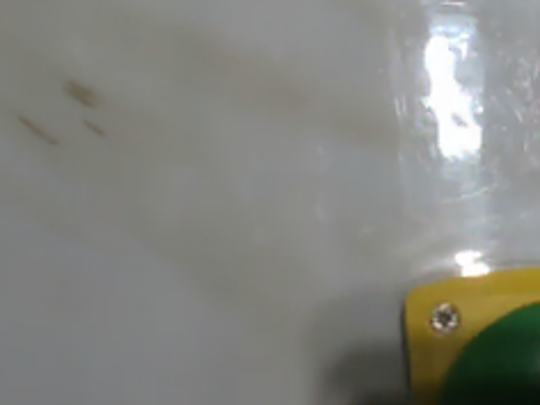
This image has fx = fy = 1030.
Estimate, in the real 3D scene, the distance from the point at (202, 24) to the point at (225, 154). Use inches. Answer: 1.6 inches
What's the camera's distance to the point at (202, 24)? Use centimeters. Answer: 31.7 centimeters
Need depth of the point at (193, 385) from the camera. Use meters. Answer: 0.315 meters
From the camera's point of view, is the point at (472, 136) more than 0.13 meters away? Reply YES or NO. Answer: YES
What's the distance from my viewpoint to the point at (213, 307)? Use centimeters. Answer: 31.4 centimeters
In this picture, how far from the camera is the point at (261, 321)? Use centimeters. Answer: 31.2 centimeters
